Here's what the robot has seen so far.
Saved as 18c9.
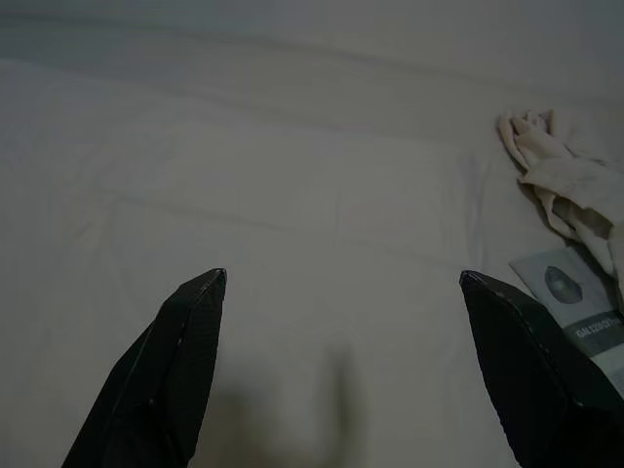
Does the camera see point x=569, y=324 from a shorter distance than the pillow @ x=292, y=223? Nope.
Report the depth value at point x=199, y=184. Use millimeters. About 333 millimetres.
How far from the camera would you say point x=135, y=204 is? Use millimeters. About 312 millimetres.
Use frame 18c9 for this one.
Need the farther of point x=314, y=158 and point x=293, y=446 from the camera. Point x=314, y=158.
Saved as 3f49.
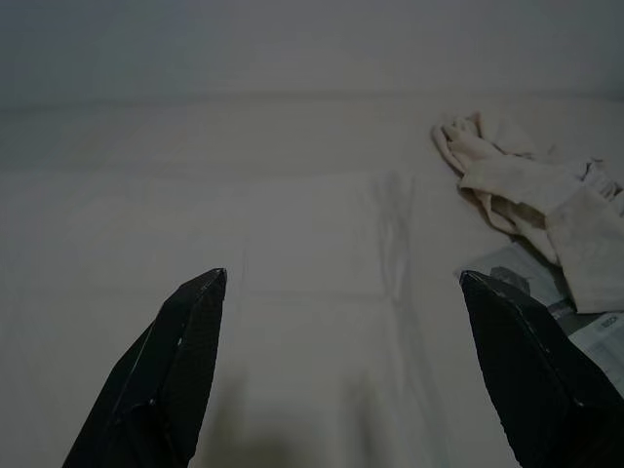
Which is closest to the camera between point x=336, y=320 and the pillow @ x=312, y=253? Point x=336, y=320.
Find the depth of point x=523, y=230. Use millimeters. About 512 millimetres.
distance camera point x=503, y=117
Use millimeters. About 671 millimetres.
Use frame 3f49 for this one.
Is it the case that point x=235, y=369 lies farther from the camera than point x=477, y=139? Nope.
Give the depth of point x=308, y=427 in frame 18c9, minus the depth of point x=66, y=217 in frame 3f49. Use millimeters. -134 millimetres.
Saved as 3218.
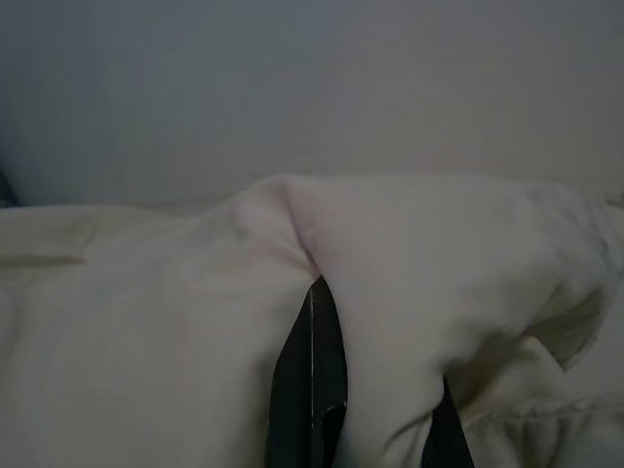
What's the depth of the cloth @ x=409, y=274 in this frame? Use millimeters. About 86 millimetres.
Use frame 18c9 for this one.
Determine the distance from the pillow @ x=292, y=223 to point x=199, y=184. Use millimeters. About 87 millimetres.
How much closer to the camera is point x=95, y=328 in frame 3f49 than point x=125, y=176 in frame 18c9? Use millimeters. 51 millimetres.
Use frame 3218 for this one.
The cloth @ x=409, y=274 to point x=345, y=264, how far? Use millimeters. About 14 millimetres.
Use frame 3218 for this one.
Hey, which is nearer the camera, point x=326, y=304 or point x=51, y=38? Point x=326, y=304.
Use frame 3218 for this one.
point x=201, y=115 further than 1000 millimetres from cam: Nope.
